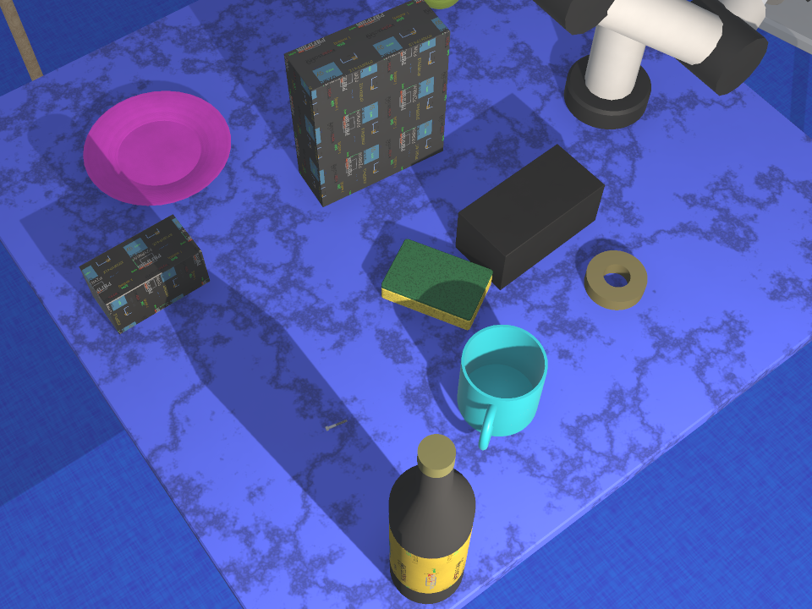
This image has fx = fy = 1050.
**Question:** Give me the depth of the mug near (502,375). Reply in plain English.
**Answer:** Looks like 1.181 meters.

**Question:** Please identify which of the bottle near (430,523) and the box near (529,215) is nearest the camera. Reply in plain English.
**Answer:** the bottle

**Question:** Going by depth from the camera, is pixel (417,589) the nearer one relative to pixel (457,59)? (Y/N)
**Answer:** Y

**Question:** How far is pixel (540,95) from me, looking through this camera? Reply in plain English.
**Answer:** About 1.401 meters from the camera.

